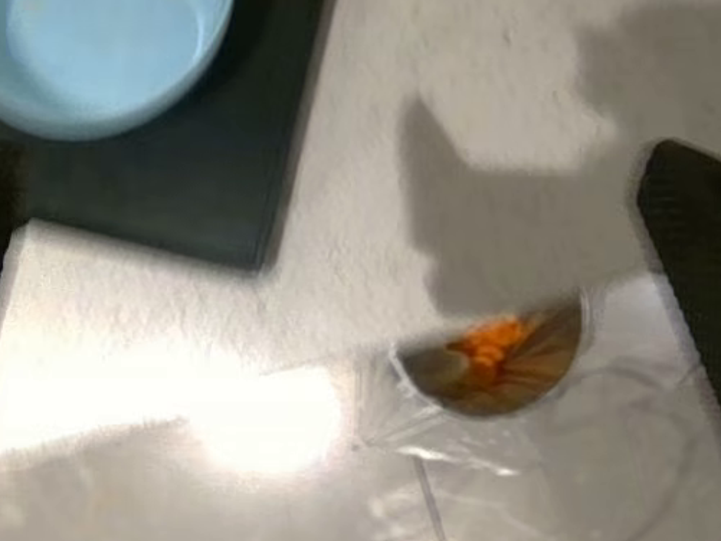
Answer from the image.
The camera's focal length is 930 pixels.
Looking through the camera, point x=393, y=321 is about 40.0 cm away.
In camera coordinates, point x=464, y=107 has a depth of 40.4 cm.
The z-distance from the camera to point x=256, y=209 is 40.1 cm.
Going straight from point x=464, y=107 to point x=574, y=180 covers 5.6 cm.
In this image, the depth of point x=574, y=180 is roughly 40.1 cm.
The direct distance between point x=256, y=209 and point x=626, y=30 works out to 17.5 cm.
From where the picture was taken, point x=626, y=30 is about 40.3 cm away.
